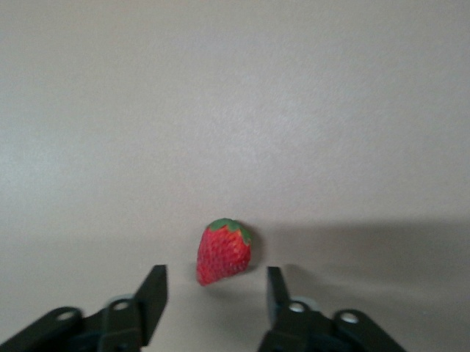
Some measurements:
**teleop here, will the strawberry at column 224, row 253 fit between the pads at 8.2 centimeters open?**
Yes

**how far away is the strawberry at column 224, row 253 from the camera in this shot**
16.4 centimeters

